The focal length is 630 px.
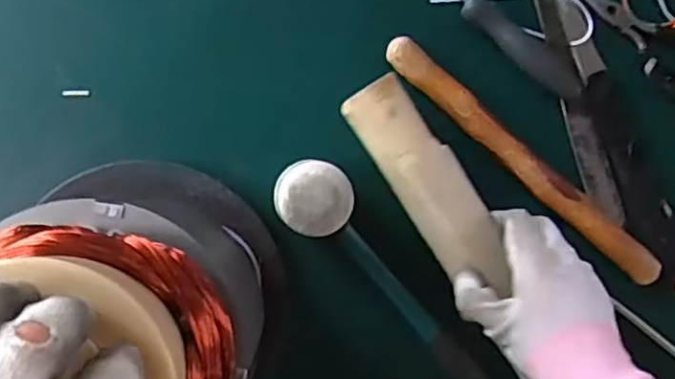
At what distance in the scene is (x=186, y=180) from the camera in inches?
17.30

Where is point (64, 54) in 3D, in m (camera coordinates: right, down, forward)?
(-0.194, -0.097, 0.447)

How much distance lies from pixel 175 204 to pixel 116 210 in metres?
0.110

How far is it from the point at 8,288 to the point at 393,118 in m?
0.253

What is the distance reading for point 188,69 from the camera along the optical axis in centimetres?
45.7

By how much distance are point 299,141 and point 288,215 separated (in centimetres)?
8.9

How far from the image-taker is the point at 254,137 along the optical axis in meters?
0.460

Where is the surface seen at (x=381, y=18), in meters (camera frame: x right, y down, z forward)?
(0.032, -0.125, 0.459)

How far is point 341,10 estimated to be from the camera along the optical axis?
1.506 feet

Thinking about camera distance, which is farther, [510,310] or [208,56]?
[208,56]

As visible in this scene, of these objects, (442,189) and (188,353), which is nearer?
(188,353)

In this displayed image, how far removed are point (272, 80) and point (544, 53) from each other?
198 mm

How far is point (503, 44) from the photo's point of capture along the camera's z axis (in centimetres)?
44.7

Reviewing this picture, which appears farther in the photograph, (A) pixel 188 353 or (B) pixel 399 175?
(B) pixel 399 175

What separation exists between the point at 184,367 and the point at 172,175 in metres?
0.189

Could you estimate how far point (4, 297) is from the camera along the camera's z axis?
21.3 cm

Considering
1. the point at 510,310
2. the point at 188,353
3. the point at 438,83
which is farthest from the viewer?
the point at 438,83

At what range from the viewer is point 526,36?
1.465 feet

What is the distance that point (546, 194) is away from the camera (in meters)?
0.449

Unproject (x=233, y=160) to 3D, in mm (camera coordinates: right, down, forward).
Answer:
(-76, -21, 455)

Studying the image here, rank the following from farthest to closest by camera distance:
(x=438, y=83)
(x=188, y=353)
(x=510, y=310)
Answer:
(x=438, y=83), (x=510, y=310), (x=188, y=353)

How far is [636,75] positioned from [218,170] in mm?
308

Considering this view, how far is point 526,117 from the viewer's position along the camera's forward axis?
464 mm
